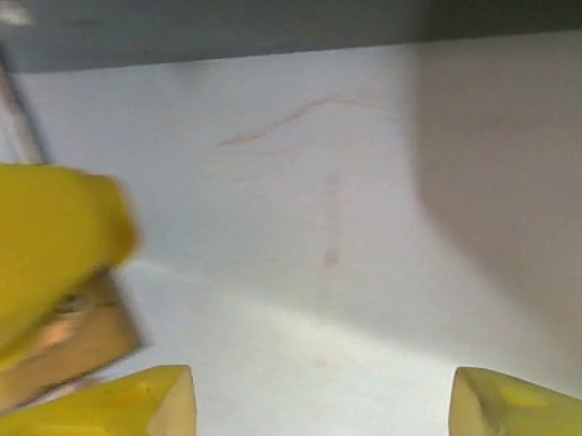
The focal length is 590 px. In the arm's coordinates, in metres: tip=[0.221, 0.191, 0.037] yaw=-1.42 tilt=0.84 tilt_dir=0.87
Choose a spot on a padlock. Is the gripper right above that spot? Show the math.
Padlock: pixel (64, 350)
Where the gripper would land: (405, 371)
Gap right in the picture ≈ -0.031 m
Gap up in the picture ≈ 0.007 m
Picture right, in the arm's axes = (cos(yaw), sin(yaw)) = (cos(-1.42), sin(-1.42)) = (0.150, -0.989)
Picture up, in the arm's axes = (-sin(yaw), cos(yaw)) = (0.989, 0.150)
Move = gap right · picture right + gap up · picture up = -0.031 · (0.150, -0.989) + 0.007 · (0.989, 0.150) = (0.002, 0.032) m
Target = tip + move = (0.221, 0.191) + (0.002, 0.032) = (0.223, 0.223) m
Distance to move = √(0.002² + 0.032²) = 0.032 m
Lined up (within 0.02 m)? 0.032 ≥ 0.02, so no
